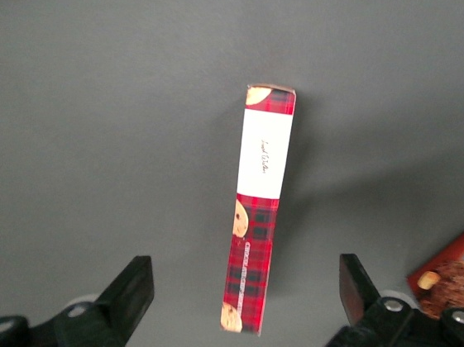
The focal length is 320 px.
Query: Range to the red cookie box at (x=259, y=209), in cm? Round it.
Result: 27 cm
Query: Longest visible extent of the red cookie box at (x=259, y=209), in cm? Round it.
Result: 22 cm
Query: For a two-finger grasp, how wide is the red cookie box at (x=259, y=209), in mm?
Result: 36 mm
